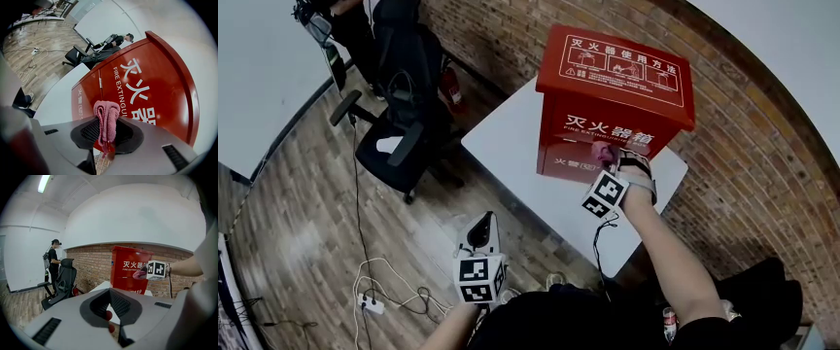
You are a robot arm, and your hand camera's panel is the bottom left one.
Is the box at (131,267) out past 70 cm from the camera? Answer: no
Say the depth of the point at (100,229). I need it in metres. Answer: 0.817 m
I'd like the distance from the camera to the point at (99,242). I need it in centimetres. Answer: 84.6 cm
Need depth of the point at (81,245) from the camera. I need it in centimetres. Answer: 109.1 cm
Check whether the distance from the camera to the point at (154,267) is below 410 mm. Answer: yes
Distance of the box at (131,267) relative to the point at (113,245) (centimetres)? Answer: 63.0 cm
